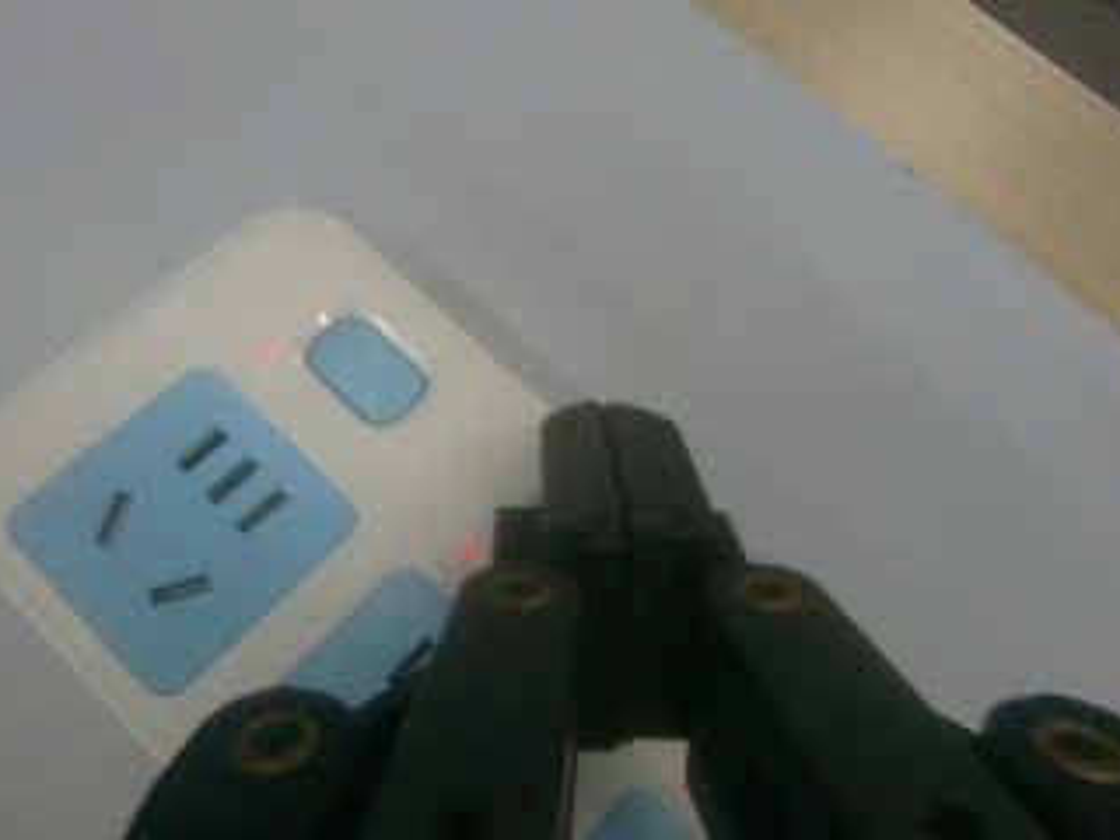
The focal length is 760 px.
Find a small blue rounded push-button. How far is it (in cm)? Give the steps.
Pixel: (372, 372)
Endpoints: (324, 326), (408, 410)
Size in the image = √((408 − 324)² + (410 − 326)²) = 119 px
Actual size ≈ 1.9 cm
Distance from the camera = focal length × actual size / size in the image = 760 × 1.9 / 119 = 12.1 cm
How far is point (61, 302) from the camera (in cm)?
14.3
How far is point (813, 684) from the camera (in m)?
0.059
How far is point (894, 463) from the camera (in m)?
0.156
